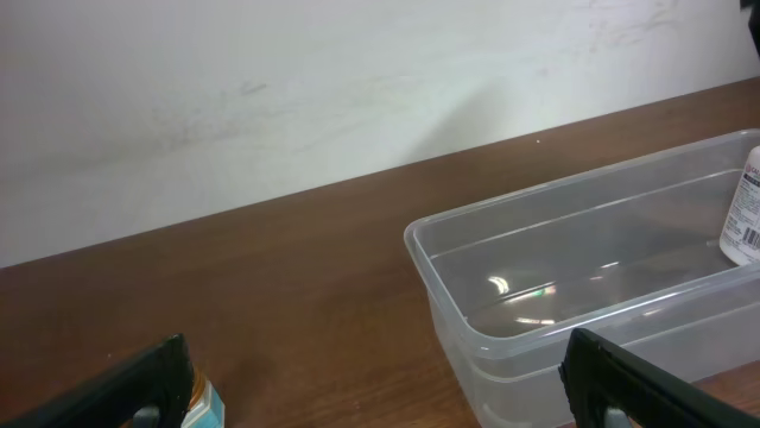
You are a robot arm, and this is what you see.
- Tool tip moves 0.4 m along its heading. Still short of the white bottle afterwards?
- No
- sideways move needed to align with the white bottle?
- Right: 0.302 m
